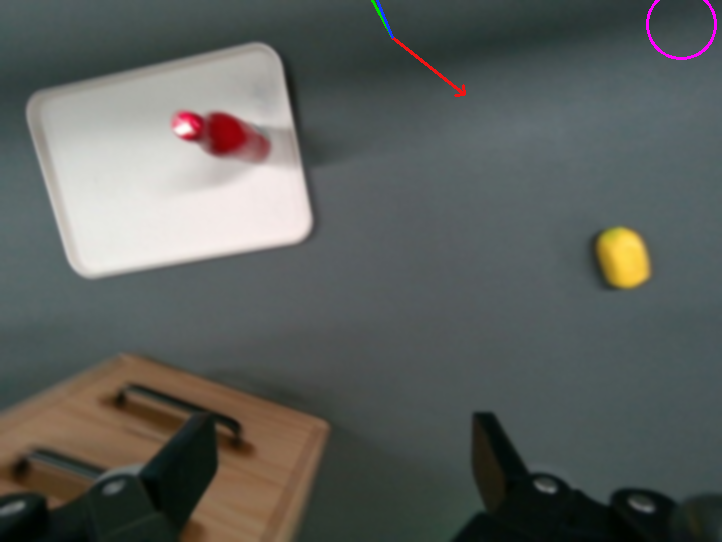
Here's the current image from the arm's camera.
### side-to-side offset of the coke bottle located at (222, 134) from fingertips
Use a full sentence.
The left/right displacement of the coke bottle located at (222, 134) relative to the tool tip is 14.2 cm left.

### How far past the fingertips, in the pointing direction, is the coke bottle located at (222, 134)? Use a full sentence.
The remaining forward travel before the fingers are even with the coke bottle located at (222, 134) is 32.0 cm.

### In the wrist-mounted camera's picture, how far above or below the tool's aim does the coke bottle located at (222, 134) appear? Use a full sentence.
The gripper's vertical error to the coke bottle located at (222, 134), expressed in its own frame, is 15.8 cm up.

